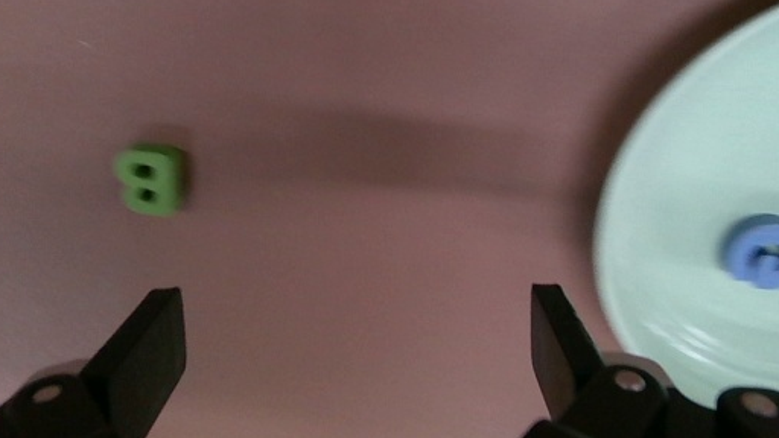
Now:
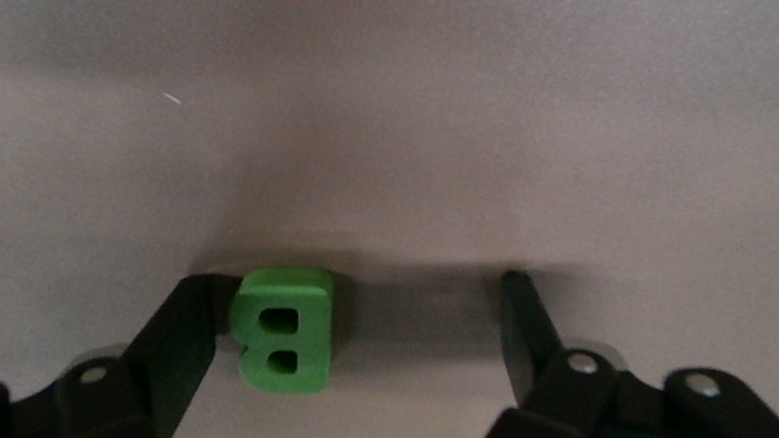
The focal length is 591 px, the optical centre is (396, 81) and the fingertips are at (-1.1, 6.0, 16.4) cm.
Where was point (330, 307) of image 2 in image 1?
[178, 165]
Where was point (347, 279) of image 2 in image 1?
[188, 152]
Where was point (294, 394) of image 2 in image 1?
[157, 216]
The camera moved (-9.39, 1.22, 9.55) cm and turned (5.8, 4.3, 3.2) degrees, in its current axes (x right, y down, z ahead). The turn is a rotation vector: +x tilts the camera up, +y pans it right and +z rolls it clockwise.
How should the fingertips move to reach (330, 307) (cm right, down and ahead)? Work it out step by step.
Same point in image 1: (178, 165)
Lens distortion: small
Without the rotation = (178, 165) rotated by (-5.8, -4.3, -3.2) degrees = (128, 245)
Parallax in x = 128 - 330 = -202 px
Pixels from centre = 128 - 396 = -268 px
Depth = (focal length × move right - pixels from centre × move ahead) / parallax = (591 × (-9.39) - (-268) × 9.55) / (-202) = (-5549.49 - (-2559.4)) / (-202) = -2990.09 / (-202) = 14.8 cm
Right of the camera = (x - centre x) × depth / focal length = (330 - 396) × 14.8 / 591 = -1.7 cm
Down from the camera = (y - centre y) × depth / focal length = (307 - 81) × 14.8 / 591 = 5.7 cm
Offset = (right, down, depth) - fingertips = (-1.7, 5.7, 14.8) - (-1.1, 6.0, 16.4) = (-0.6, -0.3, -1.6) cm
Is that point where the fingertips would close? yes
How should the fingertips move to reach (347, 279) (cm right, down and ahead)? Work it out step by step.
Same point in image 1: (188, 152)
Lens distortion: small
Without the rotation = (188, 152) rotated by (-5.8, -4.3, -3.2) degrees = (138, 230)
Parallax in x = 138 - 347 = -209 px
Pixels from centre = 138 - 396 = -258 px
Depth = (focal length × move right - pixels from centre × move ahead) / parallax = (591 × (-9.39) - (-258) × 9.55) / (-209) = (-5549.49 - (-2463.9)) / (-209) = -3085.59 / (-209) = 14.8 cm
Right of the camera = (x - centre x) × depth / focal length = (347 - 396) × 14.8 / 591 = -1.2 cm
Down from the camera = (y - centre y) × depth / focal length = (279 - 81) × 14.8 / 591 = 5.0 cm
Offset = (right, down, depth) - fingertips = (-1.2, 5.0, 14.8) - (-1.1, 6.0, 16.4) = (-0.1, -1.0, -1.6) cm
Is that point where the fingertips would close? maybe
